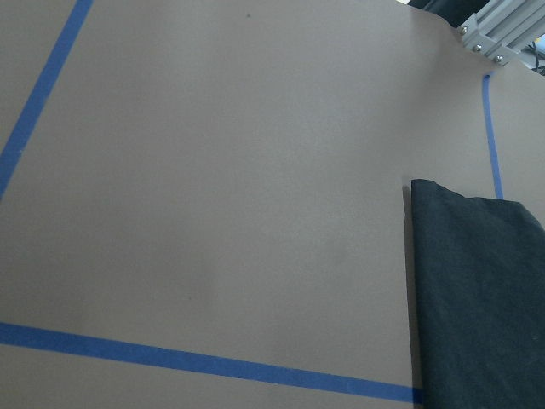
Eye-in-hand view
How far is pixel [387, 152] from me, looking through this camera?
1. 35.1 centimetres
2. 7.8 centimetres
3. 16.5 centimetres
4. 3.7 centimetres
1
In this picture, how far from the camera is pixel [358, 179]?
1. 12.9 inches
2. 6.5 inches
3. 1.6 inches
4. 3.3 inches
1
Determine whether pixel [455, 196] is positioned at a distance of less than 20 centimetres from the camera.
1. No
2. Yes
1
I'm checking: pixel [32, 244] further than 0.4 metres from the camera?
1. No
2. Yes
1
